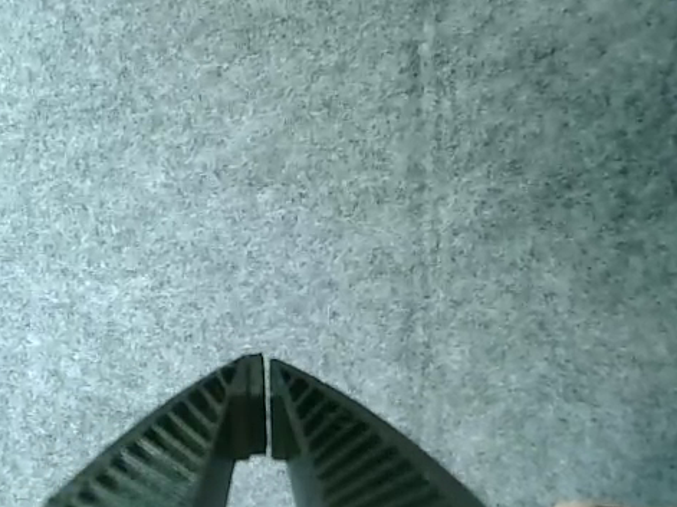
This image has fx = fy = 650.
the spot at column 441, row 45 depth estimate:
23.5 centimeters.
camera depth of the spot at column 544, row 191:
22.7 centimeters.
farther of the spot at column 112, row 104 and the spot at column 546, row 244:
The spot at column 112, row 104.
camera depth of the spot at column 374, row 66:
24.2 centimeters.
distance between the spot at column 112, row 104 and the spot at column 546, row 244:
18.6 centimeters.
sensor-to-spot at column 269, row 204 distance:
25.6 centimeters.
depth of the spot at column 131, row 40:
27.1 centimeters.
